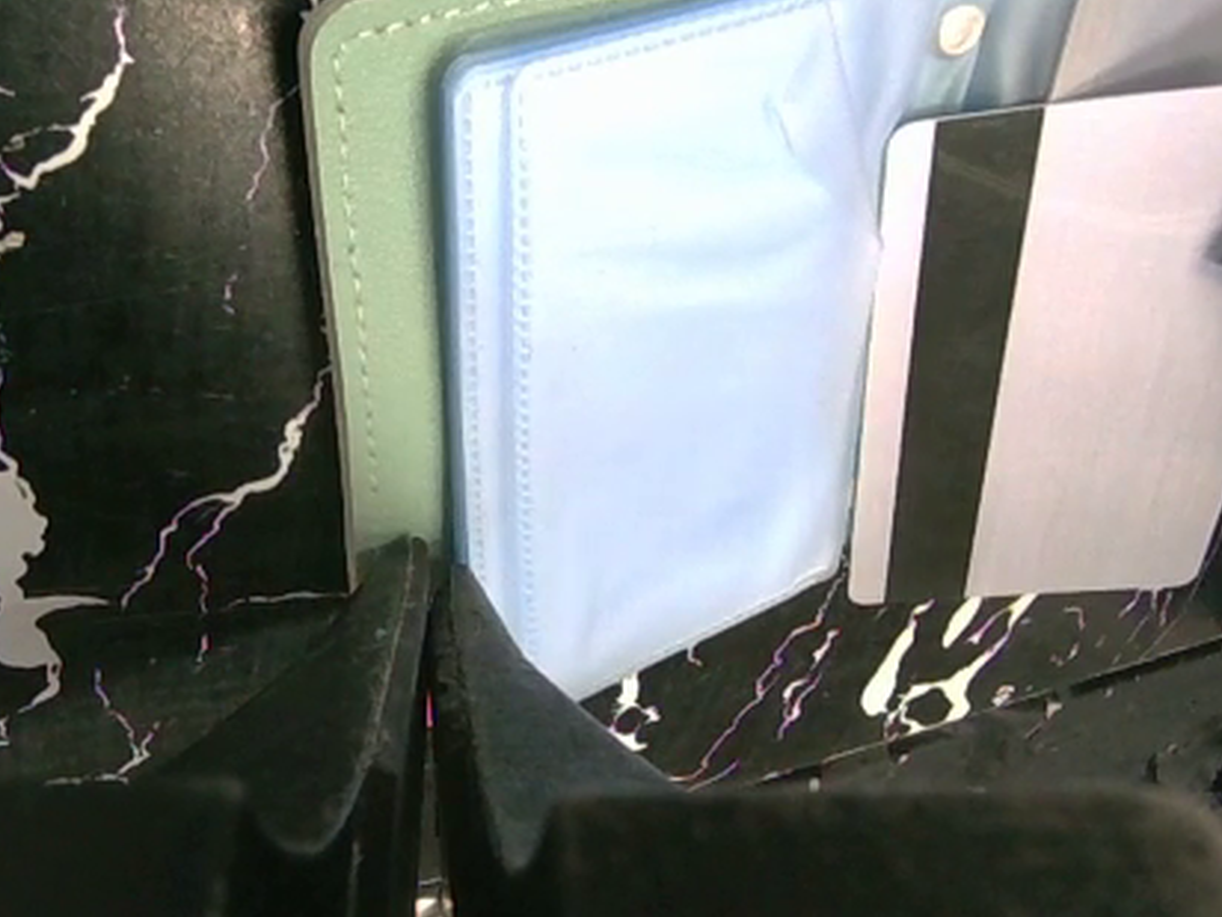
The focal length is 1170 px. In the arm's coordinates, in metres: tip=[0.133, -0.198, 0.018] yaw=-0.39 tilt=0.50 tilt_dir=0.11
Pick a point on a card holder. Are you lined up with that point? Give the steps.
Card holder: at (375, 277)
Going straight down, the gripper lands at: (422, 573)
Error right in the picture ~ -0.004 m
Error up in the picture ~ 0.045 m
Picture right, in the arm's axes = (cos(yaw), sin(yaw)) = (cos(-0.39), sin(-0.39)) = (0.925, -0.380)
Picture up, in the arm's axes = (-sin(yaw), cos(yaw)) = (0.380, 0.925)
Move = error right * picture right + error up * picture up = -0.004 * (0.925, -0.380) + 0.045 * (0.380, 0.925) = (0.013, 0.043) m
Goal = tip + move = (0.133, -0.198) + (0.013, 0.043) = (0.146, -0.155) m
Length of the move = sqrt(0.013**2 + 0.043**2) = 0.045 m
Lined up (within 0.02 m)? 0.045 >= 0.02, so no
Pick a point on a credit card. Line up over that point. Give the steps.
Credit card: at (1116, 351)
Going straight down, the gripper lands at: (422, 573)
Error right in the picture ~ 0.099 m
Error up in the picture ~ 0.018 m
Picture right, in the arm's axes = (cos(yaw), sin(yaw)) = (cos(-0.39), sin(-0.39)) = (0.925, -0.380)
Picture up, in the arm's axes = (-sin(yaw), cos(yaw)) = (0.380, 0.925)
Move = error right * picture right + error up * picture up = 0.099 * (0.925, -0.380) + 0.018 * (0.380, 0.925) = (0.098, -0.021) m
Goal = tip + move = (0.133, -0.198) + (0.098, -0.021) = (0.231, -0.219) m
Length of the move = sqrt(0.098**2 + (-0.021)**2) = 0.100 m
Lined up already (within 0.02 m)? 0.100 >= 0.02, so no
